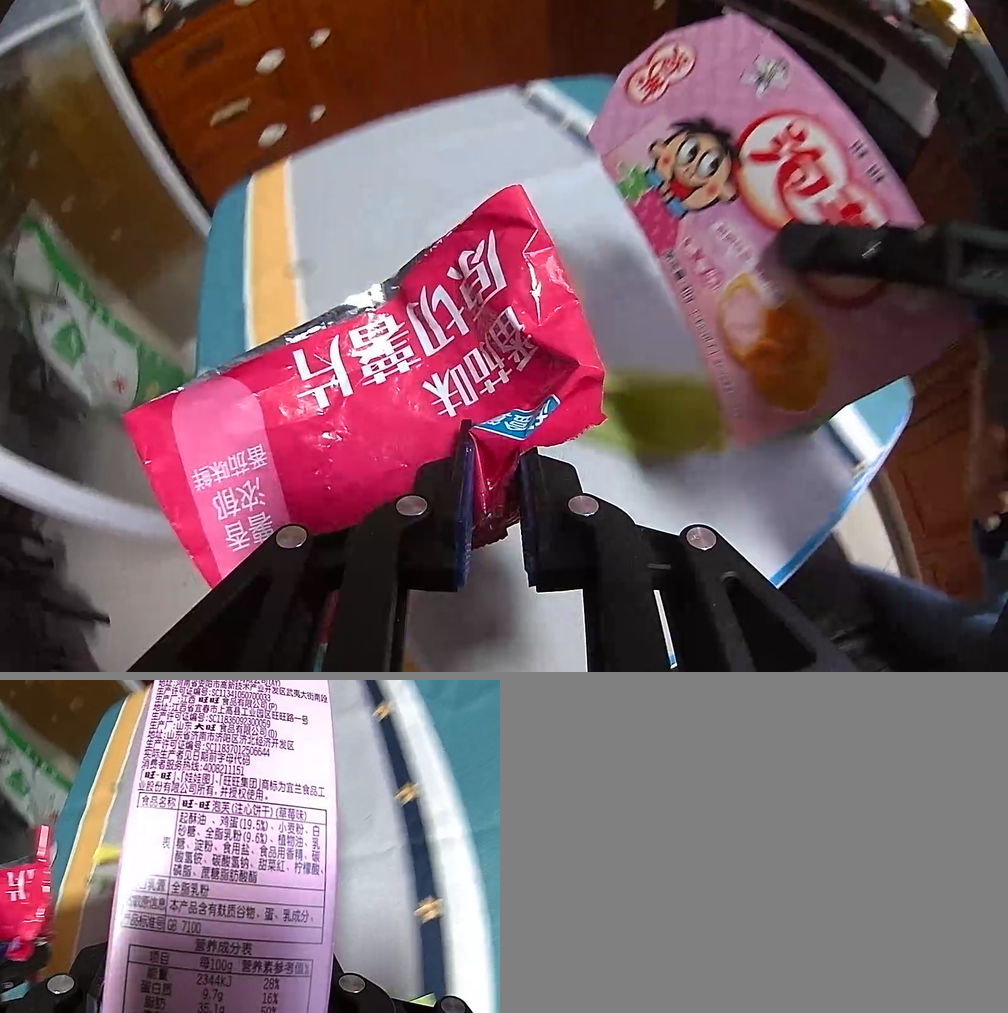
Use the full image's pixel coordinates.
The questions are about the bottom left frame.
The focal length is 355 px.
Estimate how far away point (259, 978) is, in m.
0.070
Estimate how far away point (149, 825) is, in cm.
8.0
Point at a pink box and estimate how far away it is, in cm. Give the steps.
Location: (228, 827)
Edges: (117, 877), (334, 901)
Span in pixels = √((334 − 117)² + (901 − 877)²) = 218 px
Physical span ≈ 4.9 cm
Distance from the camera = focal length × physical span ÷ span in pixels = 355 × 4.9 ÷ 218 = 8.0 cm
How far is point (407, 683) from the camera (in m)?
0.279
